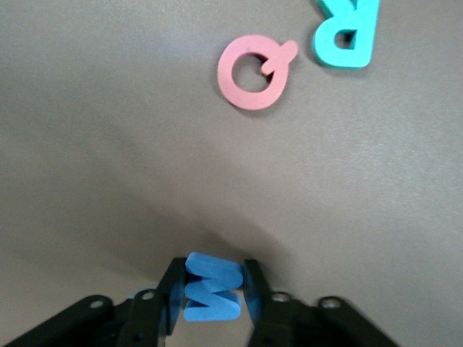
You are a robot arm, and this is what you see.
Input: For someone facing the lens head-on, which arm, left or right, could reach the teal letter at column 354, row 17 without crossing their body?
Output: left
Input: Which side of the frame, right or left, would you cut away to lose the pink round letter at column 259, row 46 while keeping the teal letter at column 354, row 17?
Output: left
